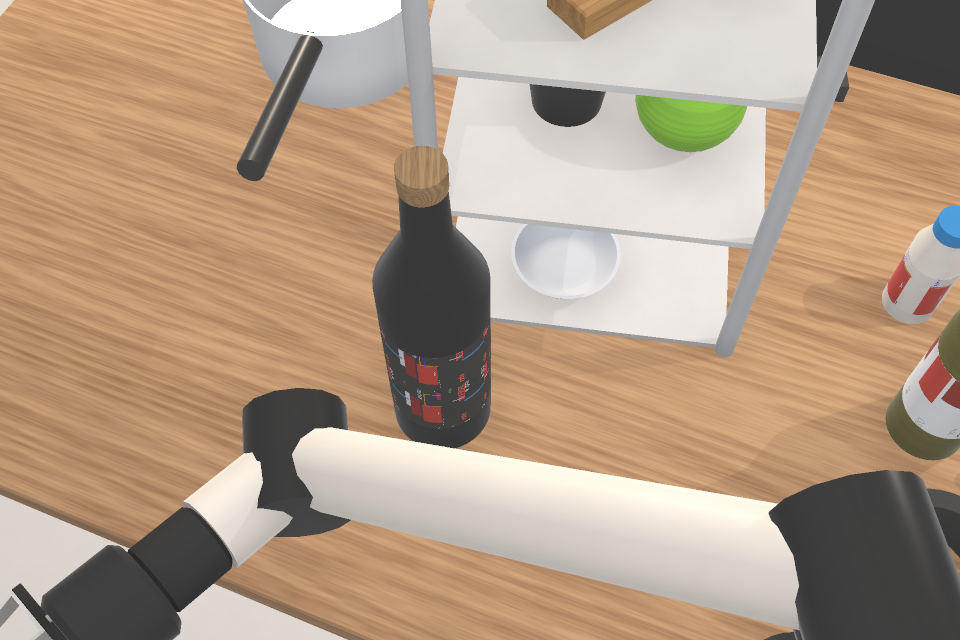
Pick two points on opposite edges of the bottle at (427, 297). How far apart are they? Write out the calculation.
True size ≈ 7.3 cm
Edges: (374, 297), (490, 297)
Apparent size = 490 - 374 = 116 px
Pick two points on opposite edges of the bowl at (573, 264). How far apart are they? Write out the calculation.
True size ≈ 8.8 cm
Edges: (512, 257), (617, 269)
Apparent size = sqrt((617 - 512)^2 + (269 - 257)^2) = 106 px
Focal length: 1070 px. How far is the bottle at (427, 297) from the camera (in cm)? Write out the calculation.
Distance from the camera = focal length * true size / apparent size = 1070 * 7.3 / 116 = 67.3 cm
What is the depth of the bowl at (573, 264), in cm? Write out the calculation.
Distance from the camera = focal length * true size / apparent size = 1070 * 8.8 / 106 = 88.8 cm
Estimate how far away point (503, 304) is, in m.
0.891
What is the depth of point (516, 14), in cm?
66.2
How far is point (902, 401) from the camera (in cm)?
80.6
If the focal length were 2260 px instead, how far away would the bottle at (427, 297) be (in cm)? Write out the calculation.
Distance from the camera = focal length * true size / apparent size = 2260 * 7.3 / 116 = 142.2 cm
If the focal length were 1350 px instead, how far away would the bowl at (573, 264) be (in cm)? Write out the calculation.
Distance from the camera = focal length * true size / apparent size = 1350 * 8.8 / 106 = 112.1 cm
